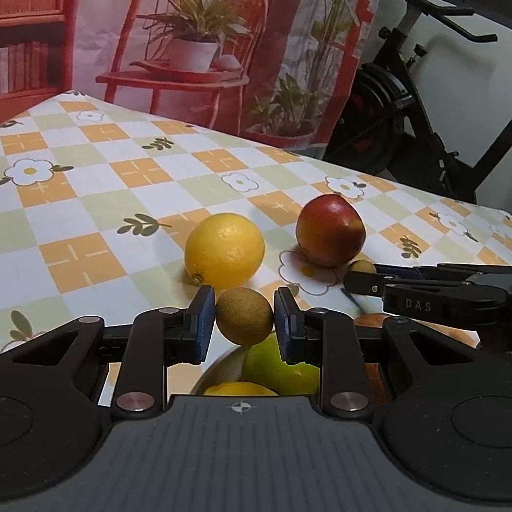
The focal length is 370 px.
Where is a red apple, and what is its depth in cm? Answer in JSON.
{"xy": [330, 230], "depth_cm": 29.0}
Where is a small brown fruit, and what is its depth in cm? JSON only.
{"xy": [245, 320], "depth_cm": 13.7}
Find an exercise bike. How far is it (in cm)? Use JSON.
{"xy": [416, 110], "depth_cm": 122.1}
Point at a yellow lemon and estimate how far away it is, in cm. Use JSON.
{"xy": [225, 250], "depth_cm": 24.6}
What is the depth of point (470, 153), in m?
1.284
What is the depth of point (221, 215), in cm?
26.4
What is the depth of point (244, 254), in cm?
25.0
